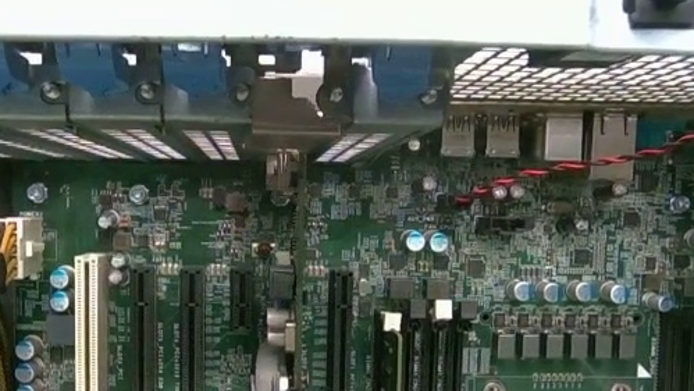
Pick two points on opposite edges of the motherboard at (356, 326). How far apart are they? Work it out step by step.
Real size: about 27.2 cm
Opposite edges: (15, 316), (658, 336)
Size in the image = sqrt((658 - 15)^2 + (336 - 316)^2) = 643 px
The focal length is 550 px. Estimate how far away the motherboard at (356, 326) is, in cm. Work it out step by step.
Depth = focal length * real size / size in the image = 550 * 27.2 / 643 = 23.3 cm
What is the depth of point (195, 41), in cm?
7.9
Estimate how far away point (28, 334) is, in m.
0.225
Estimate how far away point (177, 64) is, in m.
0.105
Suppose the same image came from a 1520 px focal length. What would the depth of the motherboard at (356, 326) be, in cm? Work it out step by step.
Depth = focal length * real size / size in the image = 1520 * 27.2 / 643 = 64.3 cm
